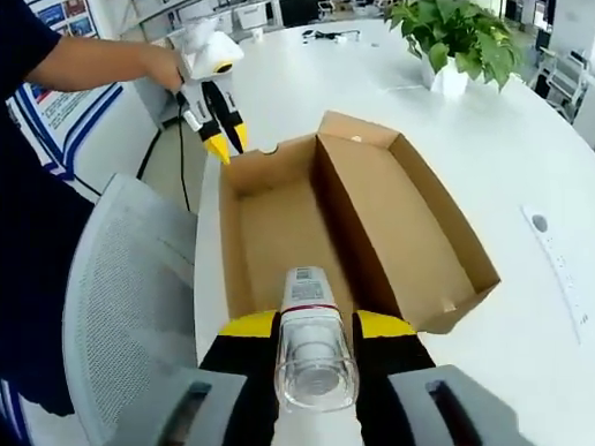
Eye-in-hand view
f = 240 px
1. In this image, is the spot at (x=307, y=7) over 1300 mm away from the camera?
yes
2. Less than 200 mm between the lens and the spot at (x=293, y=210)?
no
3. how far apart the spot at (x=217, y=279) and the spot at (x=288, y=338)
about 284 mm
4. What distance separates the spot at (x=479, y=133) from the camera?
about 416 mm
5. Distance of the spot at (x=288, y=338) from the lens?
about 87 mm
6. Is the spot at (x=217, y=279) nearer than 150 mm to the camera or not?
no
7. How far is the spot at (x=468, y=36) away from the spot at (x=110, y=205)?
about 772 mm
